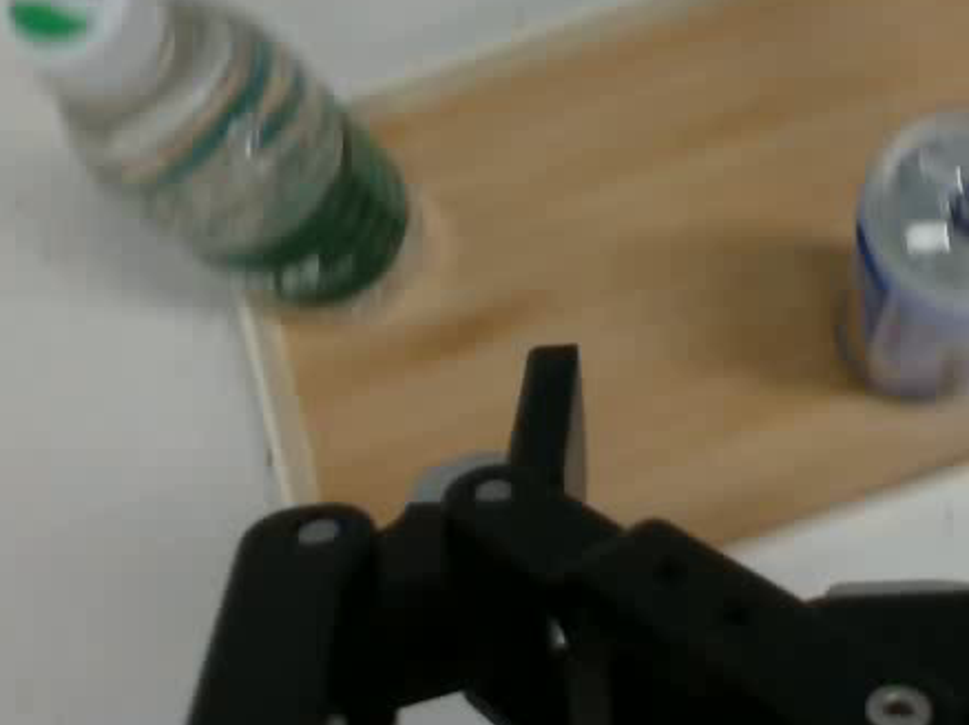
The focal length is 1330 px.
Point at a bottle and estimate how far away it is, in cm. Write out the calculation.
Location: (222, 144)
Endpoints: (133, 201), (267, 33)
Span in the image = sqrt((267 - 133)^2 + (201 - 33)^2) = 215 px
True span ≈ 5.4 cm
Distance = focal length * true span / span in the image = 1330 * 5.4 / 215 = 33.4 cm
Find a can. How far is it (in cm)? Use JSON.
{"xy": [952, 250], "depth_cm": 31.6}
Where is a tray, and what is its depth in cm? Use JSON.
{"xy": [675, 200], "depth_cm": 44.9}
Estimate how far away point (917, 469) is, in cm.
41.3
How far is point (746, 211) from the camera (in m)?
0.445
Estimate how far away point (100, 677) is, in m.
0.427
